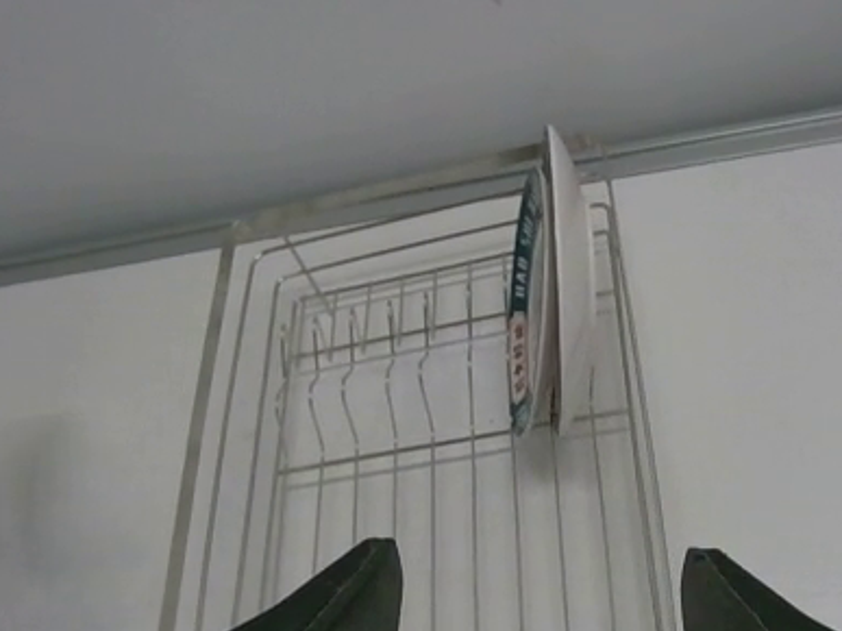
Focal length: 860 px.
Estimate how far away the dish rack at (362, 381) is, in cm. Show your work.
Real size ≈ 36.6 cm
Edge pixels: (196, 498), (647, 436)
Size in pixels = √((647 - 196)² + (498 - 436)²) = 455 px
Depth = focal length × real size / size in pixels = 860 × 36.6 / 455 = 69.2 cm
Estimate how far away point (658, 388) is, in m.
0.63
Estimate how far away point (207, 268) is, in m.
0.83
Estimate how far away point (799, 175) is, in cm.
69.9
